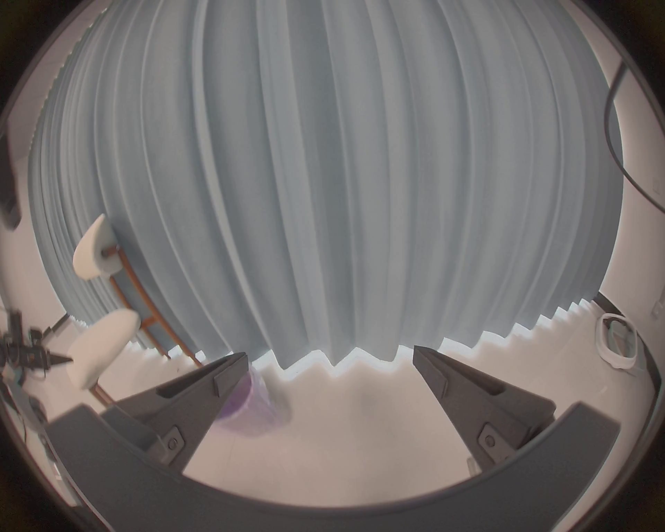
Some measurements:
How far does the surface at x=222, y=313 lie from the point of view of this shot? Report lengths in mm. 583
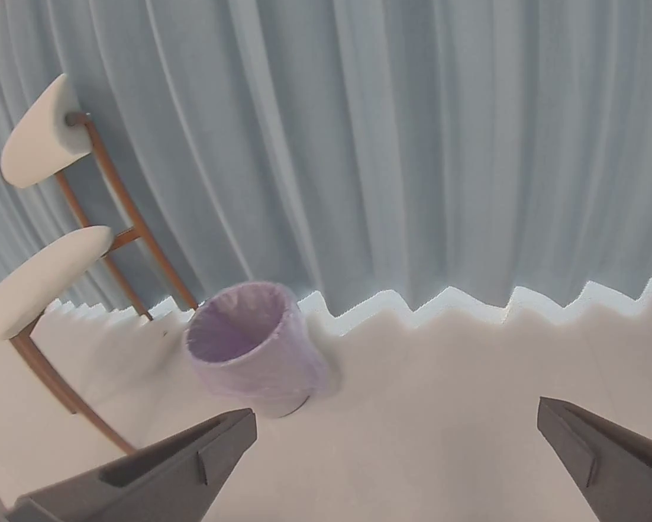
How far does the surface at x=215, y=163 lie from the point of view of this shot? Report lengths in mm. 674
